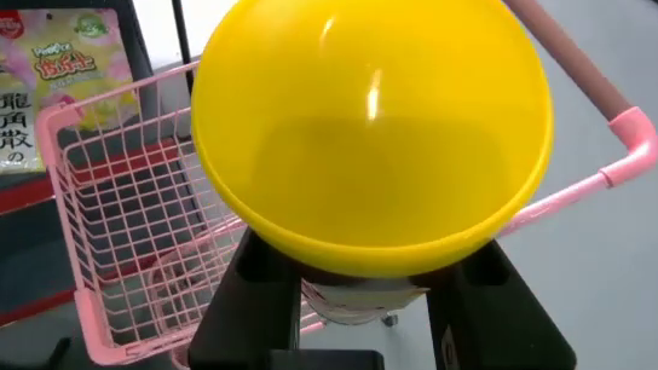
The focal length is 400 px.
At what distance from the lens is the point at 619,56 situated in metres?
2.160

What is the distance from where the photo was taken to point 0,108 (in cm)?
63.8

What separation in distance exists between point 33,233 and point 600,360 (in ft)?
5.562

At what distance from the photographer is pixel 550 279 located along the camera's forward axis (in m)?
1.386

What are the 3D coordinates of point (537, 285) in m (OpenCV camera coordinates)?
(0.701, 0.341, 1.351)

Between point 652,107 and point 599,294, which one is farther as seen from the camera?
point 652,107

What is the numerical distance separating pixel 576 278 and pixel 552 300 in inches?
5.61

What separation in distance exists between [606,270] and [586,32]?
143.3cm

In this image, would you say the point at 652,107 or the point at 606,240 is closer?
the point at 606,240

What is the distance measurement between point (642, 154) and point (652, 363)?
53.56 inches

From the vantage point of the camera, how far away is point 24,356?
939 mm

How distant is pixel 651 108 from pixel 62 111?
2.487m

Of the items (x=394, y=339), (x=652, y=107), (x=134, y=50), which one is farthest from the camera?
(x=652, y=107)

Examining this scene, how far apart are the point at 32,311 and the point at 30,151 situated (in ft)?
1.632

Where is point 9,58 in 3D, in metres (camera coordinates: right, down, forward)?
(-0.447, -0.177, 0.551)

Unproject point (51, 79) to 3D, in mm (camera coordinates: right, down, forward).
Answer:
(-412, -157, 586)

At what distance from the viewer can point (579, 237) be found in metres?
1.483

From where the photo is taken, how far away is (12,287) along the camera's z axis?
902mm

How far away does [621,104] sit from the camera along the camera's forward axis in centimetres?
42.6

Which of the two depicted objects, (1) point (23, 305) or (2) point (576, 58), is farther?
(1) point (23, 305)

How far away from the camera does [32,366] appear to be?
0.936 metres

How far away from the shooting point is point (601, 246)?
148.3 cm

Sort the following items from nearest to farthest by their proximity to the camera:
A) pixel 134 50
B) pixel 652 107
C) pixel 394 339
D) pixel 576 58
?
pixel 576 58 < pixel 134 50 < pixel 394 339 < pixel 652 107
